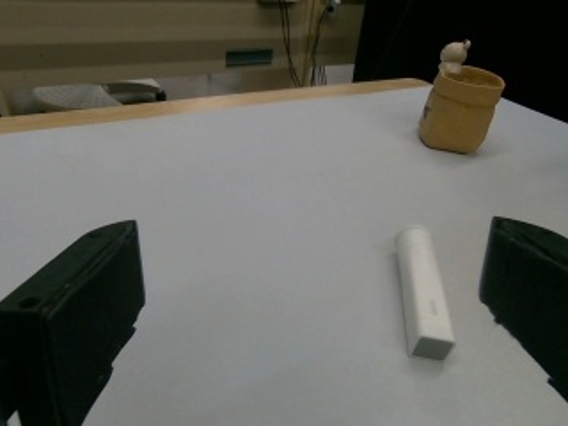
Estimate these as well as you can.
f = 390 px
- Pick the nearer of the point at (x=233, y=189) and the point at (x=393, y=91).
- the point at (x=233, y=189)
- between the point at (x=91, y=327) and the point at (x=270, y=23) which is further from camera
- the point at (x=270, y=23)
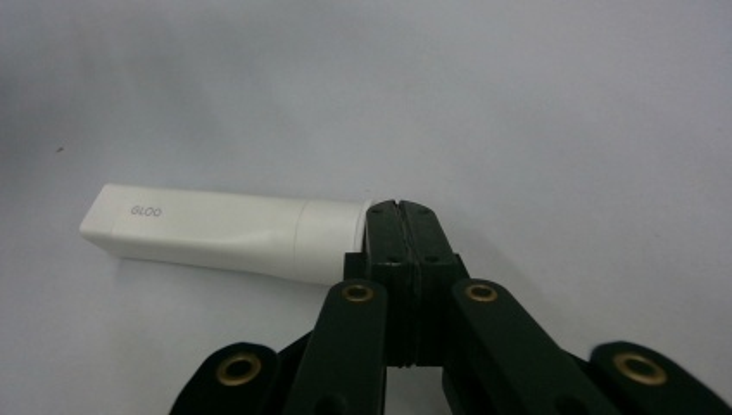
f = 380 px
- Pick the nearer of the point at (x=354, y=44) and the point at (x=59, y=331).
- the point at (x=59, y=331)
- between the point at (x=434, y=300) and the point at (x=90, y=85) which is further from camera
- the point at (x=90, y=85)
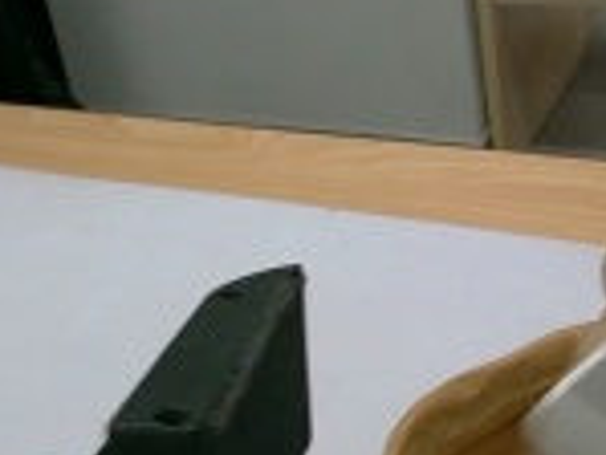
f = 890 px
- Pick the nearer of the point at (x=311, y=34) and the point at (x=111, y=335).
- the point at (x=111, y=335)
- between the point at (x=75, y=164) and the point at (x=274, y=416) which is further from camera
- the point at (x=75, y=164)
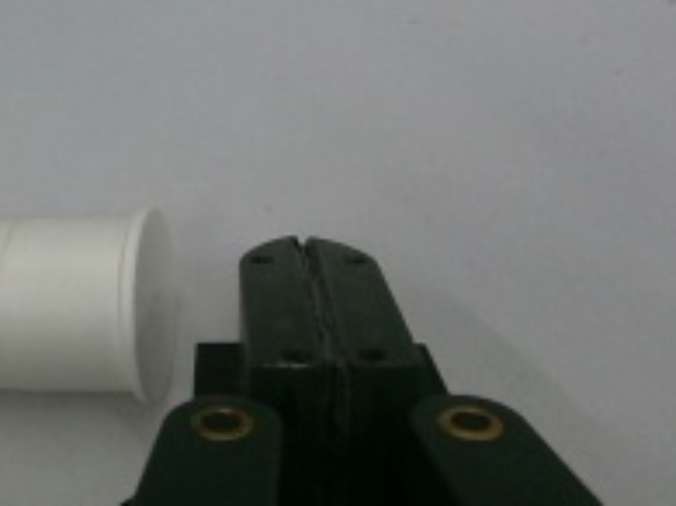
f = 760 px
- Pick the nearer of the point at (x=150, y=105) and the point at (x=95, y=261).
- the point at (x=95, y=261)
- between the point at (x=636, y=303) and the point at (x=362, y=289) which is further from camera
- the point at (x=636, y=303)
